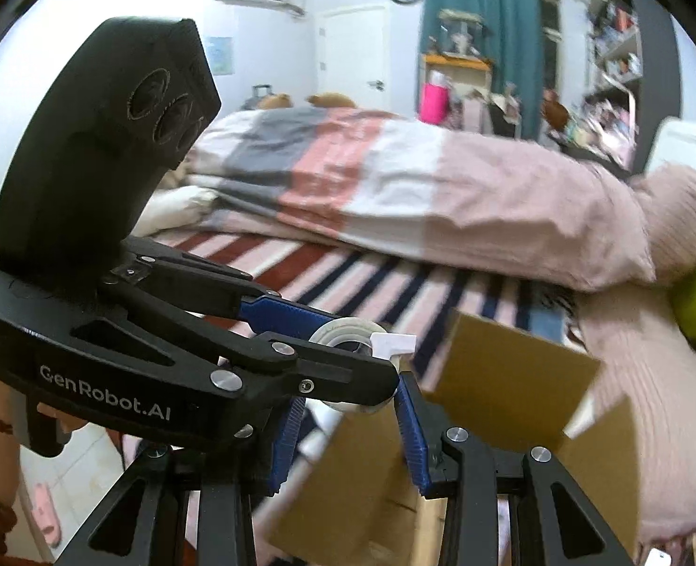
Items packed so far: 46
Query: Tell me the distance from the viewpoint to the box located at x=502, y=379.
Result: It's 18.2 cm away.
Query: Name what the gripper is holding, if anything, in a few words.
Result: a roll of tape
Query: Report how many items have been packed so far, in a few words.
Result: 46 items
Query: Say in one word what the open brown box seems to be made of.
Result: cardboard
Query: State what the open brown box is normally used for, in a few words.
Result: storing or shipping things
